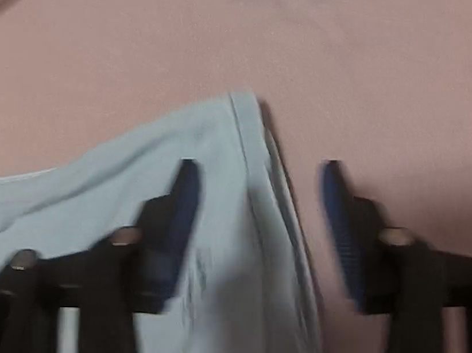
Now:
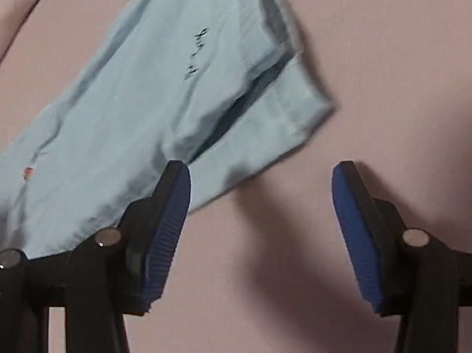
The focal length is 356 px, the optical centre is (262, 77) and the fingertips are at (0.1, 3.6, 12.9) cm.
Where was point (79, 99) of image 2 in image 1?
[35, 213]
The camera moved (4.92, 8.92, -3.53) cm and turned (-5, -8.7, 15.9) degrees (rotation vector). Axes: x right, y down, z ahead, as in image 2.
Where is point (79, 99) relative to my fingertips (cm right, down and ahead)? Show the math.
Match in image 1: (35, 213)
Lens distortion: too large to triangulate
Estimated depth ≈ 25.3 cm
Right of the camera ≈ -14.5 cm
Down from the camera ≈ 1.7 cm
From the fingertips = (right, down, depth) - fingertips = (-14.5, 1.7, 25.3) - (0.1, 3.6, 12.9) = (-14.6, -1.9, 12.4) cm
Between the fingers? no
